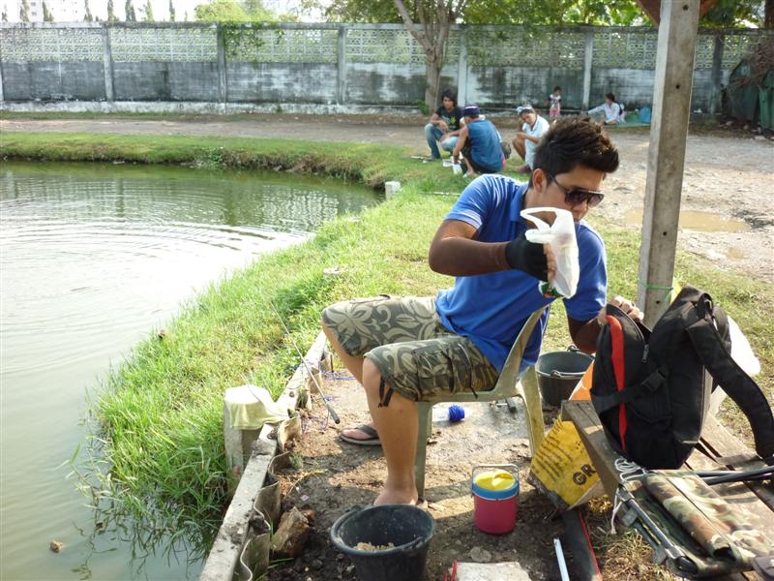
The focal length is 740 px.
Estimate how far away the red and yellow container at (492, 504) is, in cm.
282.2
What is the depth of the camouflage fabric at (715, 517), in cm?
201.8
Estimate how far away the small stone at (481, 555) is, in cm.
271.9
